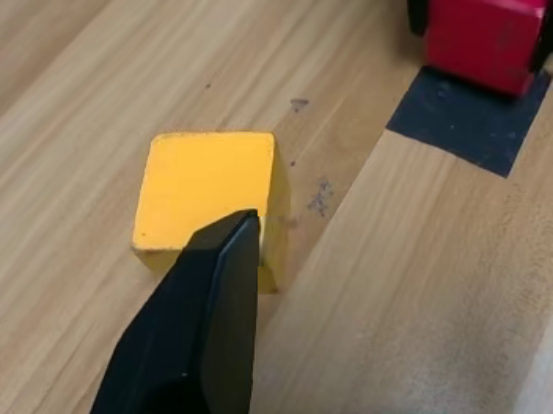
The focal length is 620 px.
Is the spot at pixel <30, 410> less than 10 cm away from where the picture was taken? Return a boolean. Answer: False
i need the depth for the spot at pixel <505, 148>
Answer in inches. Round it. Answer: Roughly 9 in from the viewpoint.
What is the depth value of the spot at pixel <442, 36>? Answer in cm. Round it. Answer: Close to 22 cm.
